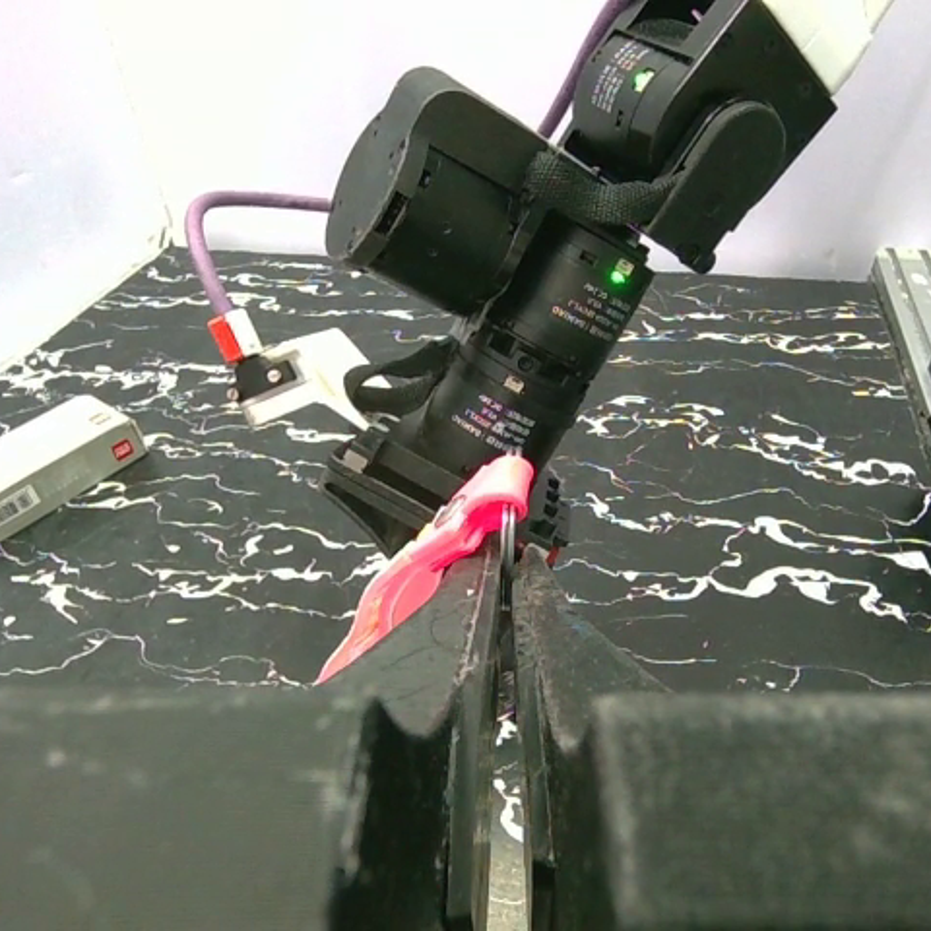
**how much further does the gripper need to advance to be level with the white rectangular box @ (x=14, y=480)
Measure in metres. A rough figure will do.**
Roughly 0.20 m.

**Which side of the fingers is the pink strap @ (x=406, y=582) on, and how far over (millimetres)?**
That's 18 mm left.

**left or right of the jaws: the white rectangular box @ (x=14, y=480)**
Should be left.

